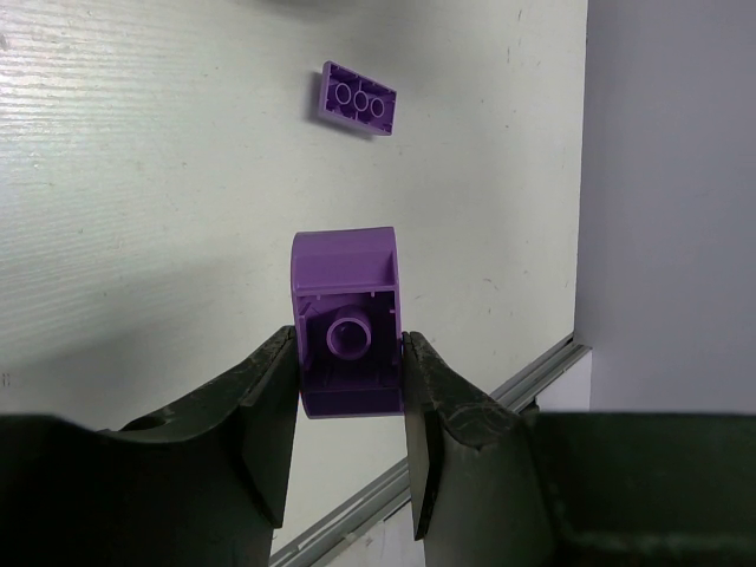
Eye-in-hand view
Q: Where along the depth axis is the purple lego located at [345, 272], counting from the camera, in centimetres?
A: 13.5 centimetres
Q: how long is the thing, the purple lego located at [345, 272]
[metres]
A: 0.057 metres
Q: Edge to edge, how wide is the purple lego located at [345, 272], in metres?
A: 0.031 metres
